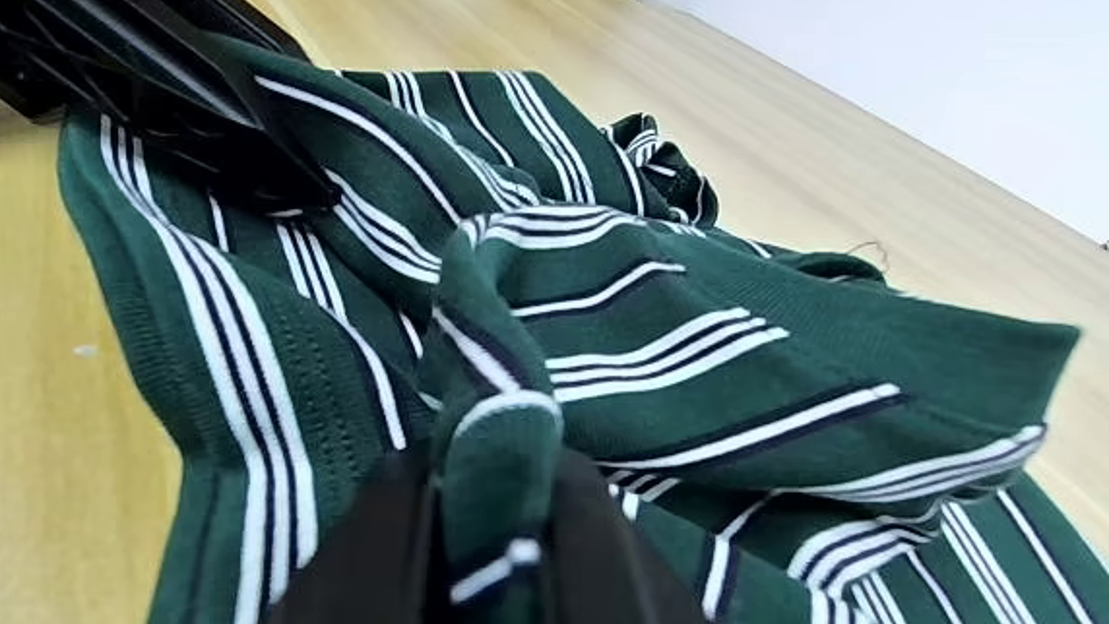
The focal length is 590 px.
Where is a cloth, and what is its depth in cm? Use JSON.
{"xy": [774, 394], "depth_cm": 12.8}
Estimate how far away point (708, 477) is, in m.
0.120
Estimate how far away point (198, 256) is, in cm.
12.6
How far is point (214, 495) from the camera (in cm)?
10.1
